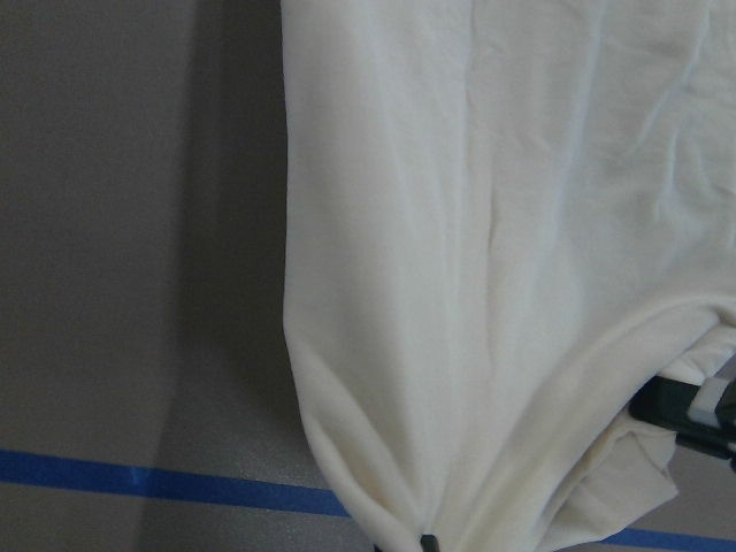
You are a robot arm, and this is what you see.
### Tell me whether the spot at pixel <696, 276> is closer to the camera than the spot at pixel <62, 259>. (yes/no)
no

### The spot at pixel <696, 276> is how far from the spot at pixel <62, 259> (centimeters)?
28.7

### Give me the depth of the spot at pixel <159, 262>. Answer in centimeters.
17.7

